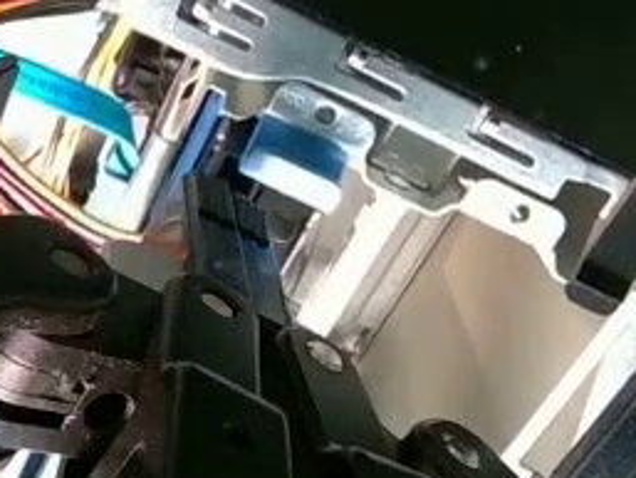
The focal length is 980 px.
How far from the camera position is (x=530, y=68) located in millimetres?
145

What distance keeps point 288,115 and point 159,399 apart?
0.077 m

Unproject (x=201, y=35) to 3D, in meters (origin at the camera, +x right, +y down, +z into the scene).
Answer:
(-0.017, -0.030, 0.146)

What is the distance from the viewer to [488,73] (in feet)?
0.477

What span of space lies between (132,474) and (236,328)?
1.19 inches

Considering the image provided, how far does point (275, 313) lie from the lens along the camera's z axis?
13.9 cm

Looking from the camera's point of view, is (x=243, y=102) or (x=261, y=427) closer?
(x=261, y=427)

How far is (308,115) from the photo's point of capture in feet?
0.534

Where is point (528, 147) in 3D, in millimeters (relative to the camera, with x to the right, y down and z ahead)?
(31, -14, 156)

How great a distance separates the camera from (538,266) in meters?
0.255

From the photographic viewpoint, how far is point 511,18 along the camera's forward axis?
143 mm

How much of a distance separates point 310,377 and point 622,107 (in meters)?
0.061

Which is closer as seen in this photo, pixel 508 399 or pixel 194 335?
pixel 194 335

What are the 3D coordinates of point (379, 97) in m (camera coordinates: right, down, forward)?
(0.009, -0.021, 0.151)

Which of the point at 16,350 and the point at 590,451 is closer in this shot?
the point at 16,350

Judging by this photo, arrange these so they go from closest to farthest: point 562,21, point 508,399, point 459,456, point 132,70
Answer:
point 459,456
point 562,21
point 508,399
point 132,70

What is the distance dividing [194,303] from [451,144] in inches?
2.16

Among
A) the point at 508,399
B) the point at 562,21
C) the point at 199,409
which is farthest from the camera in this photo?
the point at 508,399

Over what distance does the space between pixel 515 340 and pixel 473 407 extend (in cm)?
2.1

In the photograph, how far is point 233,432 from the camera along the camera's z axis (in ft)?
0.308

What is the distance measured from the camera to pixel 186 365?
100 millimetres

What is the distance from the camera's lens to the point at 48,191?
6.38 inches
